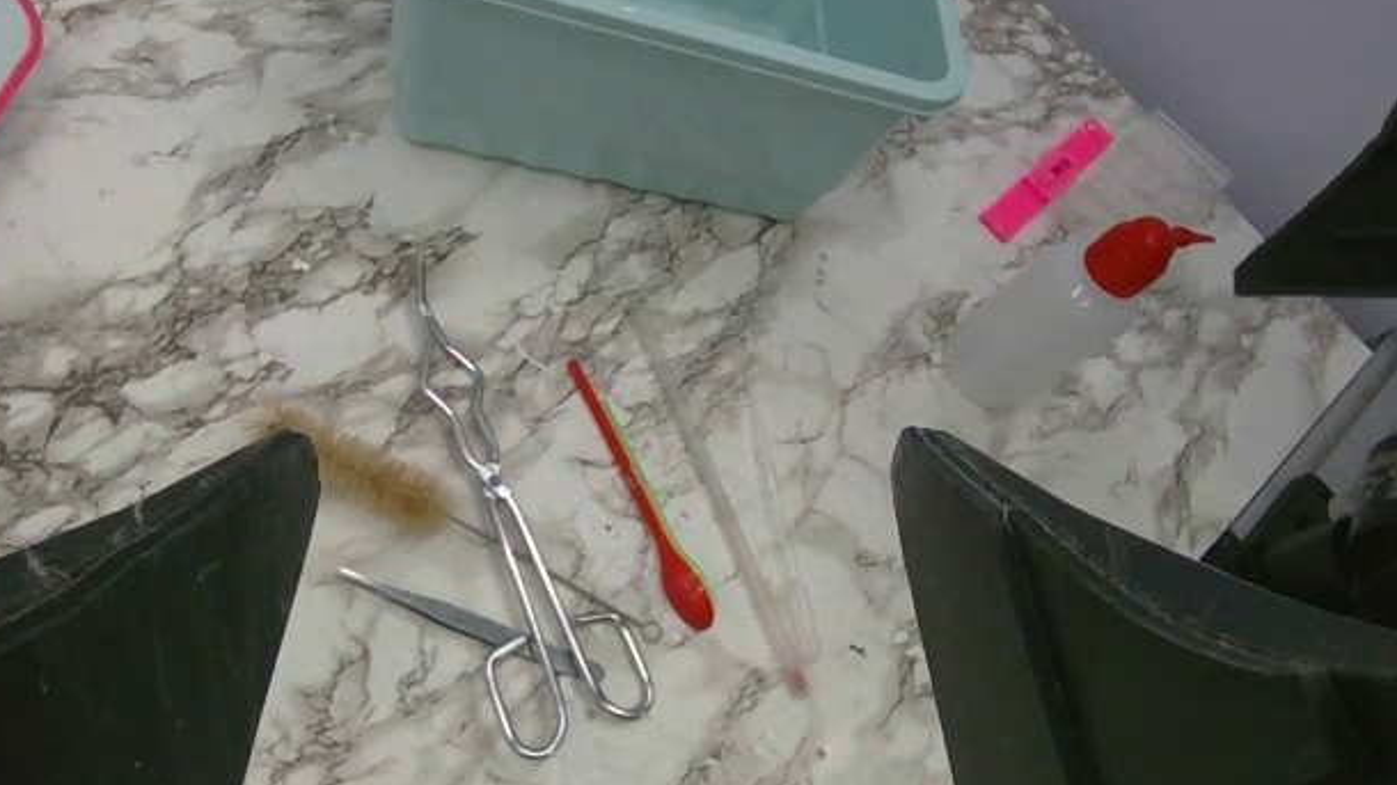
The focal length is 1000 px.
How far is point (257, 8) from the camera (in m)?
0.550
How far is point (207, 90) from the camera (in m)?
0.514
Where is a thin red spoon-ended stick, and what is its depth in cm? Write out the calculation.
Position in the image: (644, 504)
Opposite edges: (581, 360), (704, 631)
Apparent span = √((704 − 581)² + (631 − 360)²) = 298 px
True span ≈ 14.6 cm
Depth = focal length × true span ÷ apparent span = 1000 × 14.6 ÷ 298 = 49.0 cm
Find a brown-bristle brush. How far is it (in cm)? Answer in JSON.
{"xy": [367, 472], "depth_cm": 42.6}
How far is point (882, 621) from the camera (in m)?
0.494
